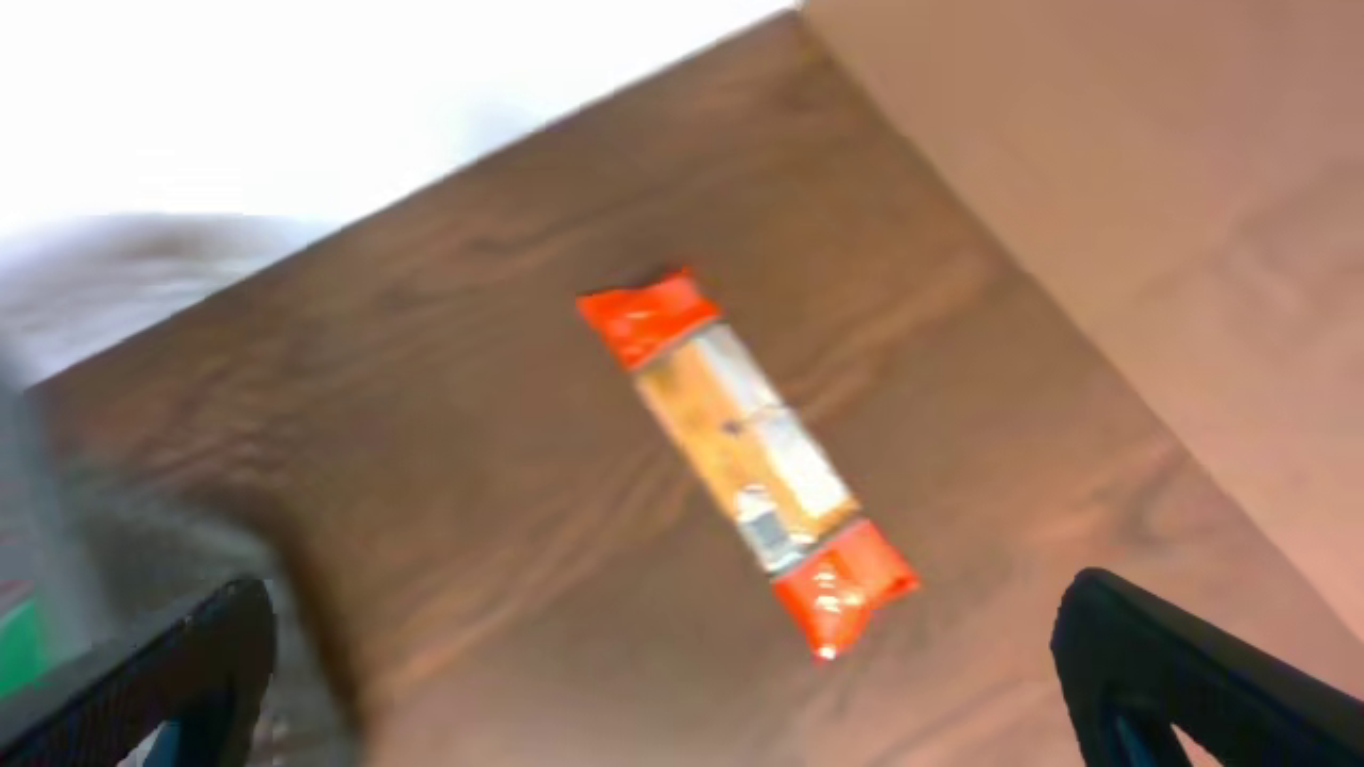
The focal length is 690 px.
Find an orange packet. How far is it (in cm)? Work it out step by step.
Position in the image: (744, 461)
Opposite edges: (639, 286), (868, 620)
Span in the image = √((868 - 639)² + (620 - 286)²) = 405 px
Real span ≈ 30.1 cm
Distance from the camera = focal length × real span / span in the image = 690 × 30.1 / 405 = 51.3 cm
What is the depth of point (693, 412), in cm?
51.7
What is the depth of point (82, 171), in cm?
42.1
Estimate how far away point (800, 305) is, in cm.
58.1
